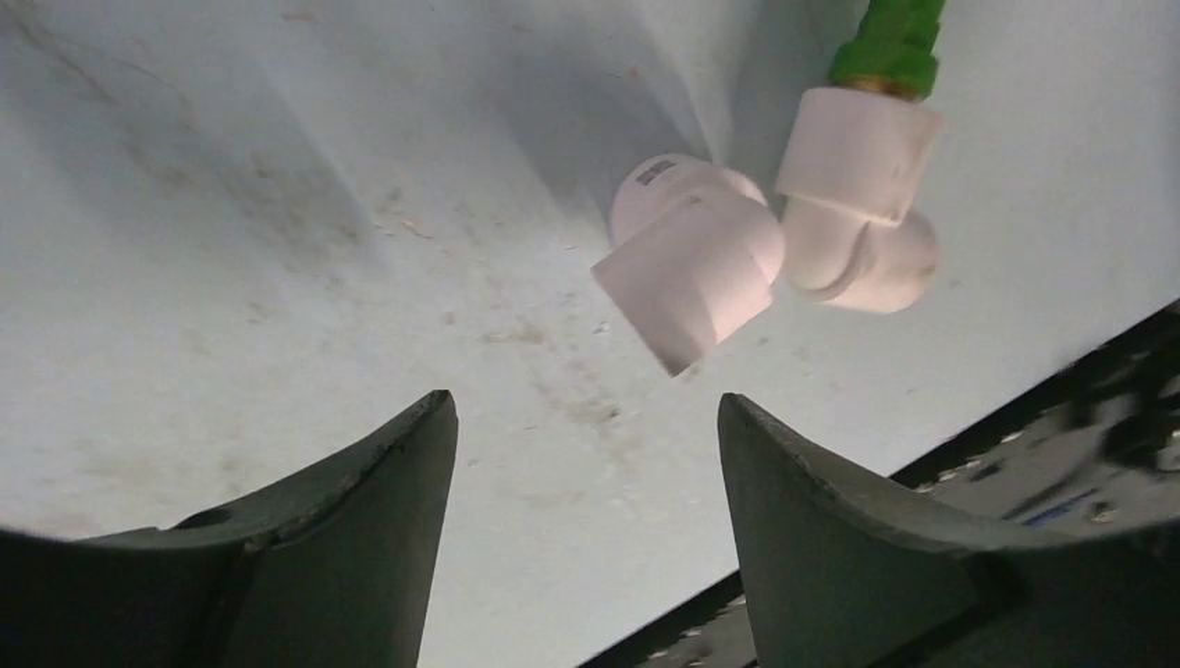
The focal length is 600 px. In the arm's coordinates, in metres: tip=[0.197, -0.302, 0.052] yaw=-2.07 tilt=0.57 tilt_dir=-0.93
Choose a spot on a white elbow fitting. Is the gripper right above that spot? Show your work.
White elbow fitting: pixel (862, 244)
Spot straight below the gripper: (549, 341)
Gap right in the picture ≈ 0.080 m
Gap up in the picture ≈ 0.035 m
Picture right, in the arm's axes = (cos(yaw), sin(yaw)) = (cos(-2.07), sin(-2.07)) = (-0.479, -0.878)
Picture up, in the arm's axes = (-sin(yaw), cos(yaw)) = (0.878, -0.479)
Move = gap right × picture right + gap up × picture up = 0.080 × (-0.479, -0.878) + 0.035 × (0.878, -0.479) = (-0.008, -0.087) m
Goal = tip + move = (0.197, -0.302) + (-0.008, -0.087) = (0.189, -0.389) m
Length of the move = √((-0.008)² + (-0.087)²) = 0.087 m
Lined up (within 0.02 m)? 0.087 ≥ 0.02, so no
